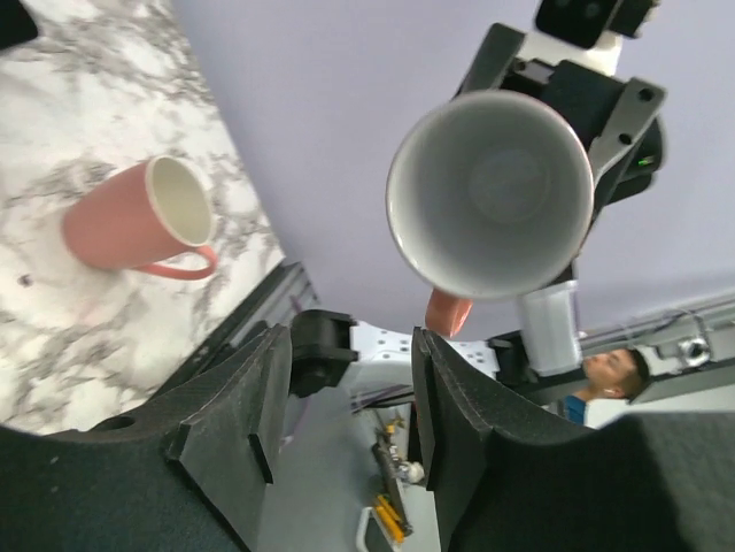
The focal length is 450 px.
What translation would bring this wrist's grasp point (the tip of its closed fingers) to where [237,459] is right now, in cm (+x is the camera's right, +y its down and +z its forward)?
(-2.0, 1.7, -5.9)

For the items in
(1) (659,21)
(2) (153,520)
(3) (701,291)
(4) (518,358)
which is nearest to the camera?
(2) (153,520)

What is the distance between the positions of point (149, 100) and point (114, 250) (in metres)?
0.274

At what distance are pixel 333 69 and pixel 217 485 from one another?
723mm

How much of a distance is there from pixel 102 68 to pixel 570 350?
1.980 feet

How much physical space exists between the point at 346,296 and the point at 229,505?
0.770m

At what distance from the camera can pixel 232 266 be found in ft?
2.054

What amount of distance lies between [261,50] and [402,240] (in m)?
0.666

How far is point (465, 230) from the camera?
17.5 centimetres

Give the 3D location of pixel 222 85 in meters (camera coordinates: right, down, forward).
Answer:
(-0.244, -0.320, 0.730)

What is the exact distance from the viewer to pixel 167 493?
0.060m

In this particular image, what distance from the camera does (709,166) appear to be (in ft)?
2.228

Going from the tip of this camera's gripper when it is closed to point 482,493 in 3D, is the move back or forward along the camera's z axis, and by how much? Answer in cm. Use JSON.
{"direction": "back", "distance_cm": 8.7}

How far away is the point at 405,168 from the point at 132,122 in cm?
47.4

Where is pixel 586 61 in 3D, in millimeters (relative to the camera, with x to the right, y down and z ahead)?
(131, -134, 271)

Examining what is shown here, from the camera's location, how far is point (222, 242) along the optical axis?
61.8 cm

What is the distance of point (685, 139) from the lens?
67.0cm

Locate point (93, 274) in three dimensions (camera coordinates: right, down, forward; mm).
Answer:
(-248, -7, 398)

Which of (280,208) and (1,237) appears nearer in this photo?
(1,237)

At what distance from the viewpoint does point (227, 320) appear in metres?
0.577

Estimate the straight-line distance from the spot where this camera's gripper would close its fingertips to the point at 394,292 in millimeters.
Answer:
690

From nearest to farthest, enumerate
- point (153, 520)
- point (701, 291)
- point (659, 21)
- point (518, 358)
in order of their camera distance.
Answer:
point (153, 520)
point (518, 358)
point (659, 21)
point (701, 291)

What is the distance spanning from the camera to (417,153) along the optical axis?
158mm

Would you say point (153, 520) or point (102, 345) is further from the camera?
point (102, 345)

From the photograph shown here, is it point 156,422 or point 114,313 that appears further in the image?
point 114,313

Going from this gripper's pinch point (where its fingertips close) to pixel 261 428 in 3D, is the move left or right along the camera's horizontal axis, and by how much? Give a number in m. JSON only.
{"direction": "left", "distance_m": 0.020}

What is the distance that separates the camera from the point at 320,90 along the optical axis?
714mm
